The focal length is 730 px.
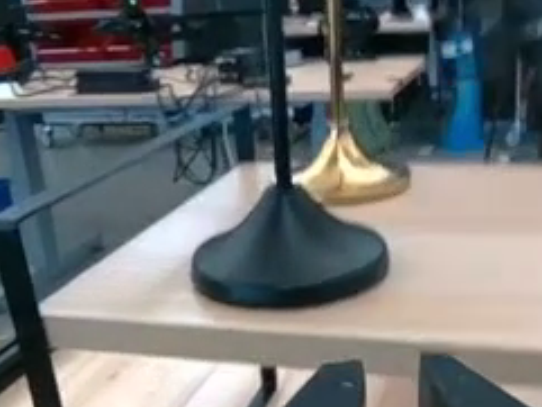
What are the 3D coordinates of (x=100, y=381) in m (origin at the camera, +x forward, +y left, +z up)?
(0.484, 0.112, -0.118)

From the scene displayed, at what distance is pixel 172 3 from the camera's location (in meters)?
3.266

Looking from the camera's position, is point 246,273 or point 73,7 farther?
point 73,7

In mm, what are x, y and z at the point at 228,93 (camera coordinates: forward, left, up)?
(2210, 121, 322)

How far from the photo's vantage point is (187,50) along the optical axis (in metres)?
3.170

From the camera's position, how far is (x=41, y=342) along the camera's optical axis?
240 mm

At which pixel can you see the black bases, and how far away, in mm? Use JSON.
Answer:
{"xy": [286, 264], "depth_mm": 234}

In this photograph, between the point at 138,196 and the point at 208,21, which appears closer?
the point at 208,21

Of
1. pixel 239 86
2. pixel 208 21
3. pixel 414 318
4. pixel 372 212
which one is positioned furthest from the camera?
pixel 208 21

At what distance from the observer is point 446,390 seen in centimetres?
8.6

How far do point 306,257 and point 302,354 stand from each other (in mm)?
36

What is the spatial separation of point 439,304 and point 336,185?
0.124 metres

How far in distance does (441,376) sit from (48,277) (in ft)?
10.177

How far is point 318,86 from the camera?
2.155m

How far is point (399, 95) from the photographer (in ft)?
7.155

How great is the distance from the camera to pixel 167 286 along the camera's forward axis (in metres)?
0.255

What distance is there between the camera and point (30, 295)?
0.780 feet

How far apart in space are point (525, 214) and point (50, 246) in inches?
116.91
